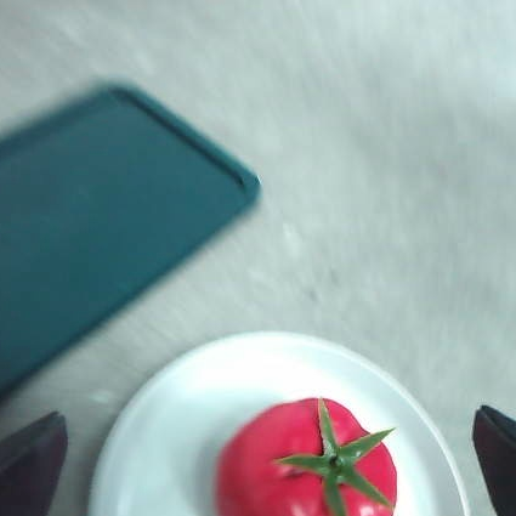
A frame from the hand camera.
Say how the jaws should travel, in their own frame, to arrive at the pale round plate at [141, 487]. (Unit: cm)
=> left: 7 centimetres, down: 12 centimetres, forward: 12 centimetres
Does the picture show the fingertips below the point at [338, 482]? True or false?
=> false
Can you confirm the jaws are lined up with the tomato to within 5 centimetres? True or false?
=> false
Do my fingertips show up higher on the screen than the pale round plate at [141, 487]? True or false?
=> true
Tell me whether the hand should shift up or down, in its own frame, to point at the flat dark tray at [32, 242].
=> down
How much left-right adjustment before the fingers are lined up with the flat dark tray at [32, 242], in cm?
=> left: 15 centimetres
